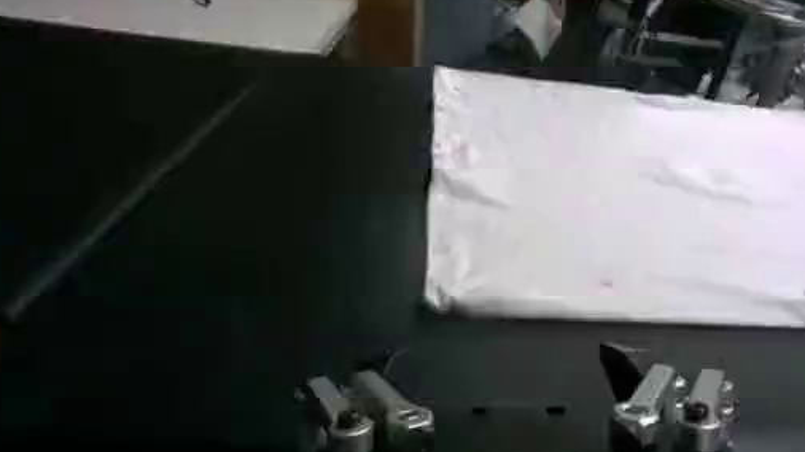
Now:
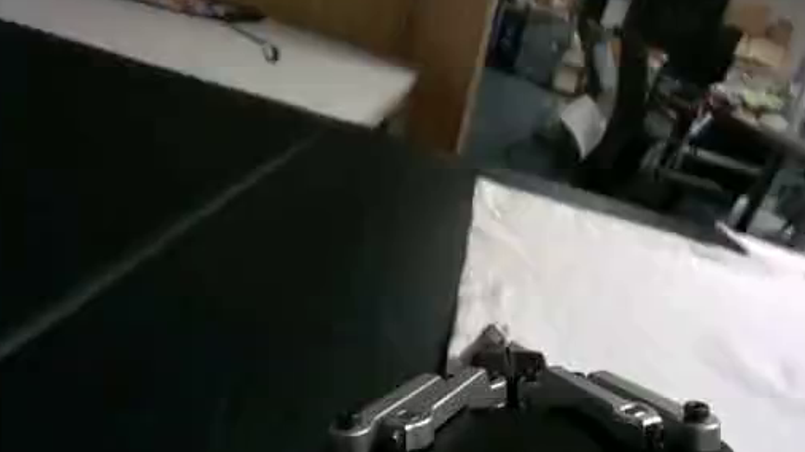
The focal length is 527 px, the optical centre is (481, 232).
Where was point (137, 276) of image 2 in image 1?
[127, 222]
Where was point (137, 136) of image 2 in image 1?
[87, 98]
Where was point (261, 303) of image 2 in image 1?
[252, 226]
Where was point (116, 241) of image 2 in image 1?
[98, 195]
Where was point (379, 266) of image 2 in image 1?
[356, 178]
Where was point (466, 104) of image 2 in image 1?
[414, 18]
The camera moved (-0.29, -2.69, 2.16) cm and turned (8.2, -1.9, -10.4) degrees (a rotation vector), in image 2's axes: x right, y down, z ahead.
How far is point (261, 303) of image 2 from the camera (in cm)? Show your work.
Same point in image 1: (252, 226)
Lens distortion: small
With the camera's turn undone = (252, 226) rotated by (-8.2, 1.9, 10.4) degrees = (270, 262)
Disparity in y = 262 - 303 = -41 px
Pixels from centre = 262 - 232 = 30 px
Depth = (focal length * move down - pixels from centre * move ahead) / disparity = (527 * (-2.69) - 30 * 2.16) / (-41) = (-1417.63 - 64.8) / (-41) = -1482.43 / (-41) = 36.2 cm
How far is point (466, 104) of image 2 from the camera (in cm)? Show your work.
Same point in image 1: (414, 18)
Lens distortion: small
With the camera's turn undone = (414, 18) rotated by (-8.2, 1.9, 10.4) degrees = (465, 95)
Disparity in y = 95 - 104 = -9 px, too small to triangulate
Estimated depth: about 115.1 cm
